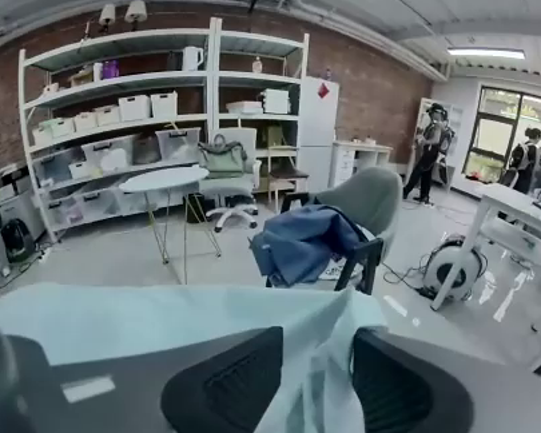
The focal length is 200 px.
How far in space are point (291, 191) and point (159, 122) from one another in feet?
5.916

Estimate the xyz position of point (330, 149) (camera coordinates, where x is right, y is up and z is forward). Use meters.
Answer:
(0.827, 0.975, 2.752)

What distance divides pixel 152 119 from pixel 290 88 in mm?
1630

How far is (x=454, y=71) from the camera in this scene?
3013 millimetres

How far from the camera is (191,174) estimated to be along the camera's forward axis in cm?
115.7

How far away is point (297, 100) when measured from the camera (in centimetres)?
232.0

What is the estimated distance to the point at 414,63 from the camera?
3002 mm

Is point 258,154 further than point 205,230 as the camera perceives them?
Yes

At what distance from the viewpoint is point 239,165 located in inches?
79.89

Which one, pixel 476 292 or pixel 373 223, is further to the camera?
pixel 476 292

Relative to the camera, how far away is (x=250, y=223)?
203.7 centimetres

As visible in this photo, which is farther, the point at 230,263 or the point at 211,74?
the point at 211,74

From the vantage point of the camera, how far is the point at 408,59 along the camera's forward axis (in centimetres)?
291.5

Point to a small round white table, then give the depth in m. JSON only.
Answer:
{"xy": [163, 178], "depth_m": 1.111}

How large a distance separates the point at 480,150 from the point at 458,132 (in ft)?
2.245

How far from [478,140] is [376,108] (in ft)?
9.225

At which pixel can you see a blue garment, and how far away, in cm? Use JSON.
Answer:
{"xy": [303, 239], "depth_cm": 68.8}

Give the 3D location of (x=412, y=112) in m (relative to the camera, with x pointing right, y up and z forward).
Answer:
(3.211, 2.561, 3.834)

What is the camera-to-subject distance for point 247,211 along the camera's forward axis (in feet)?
7.451
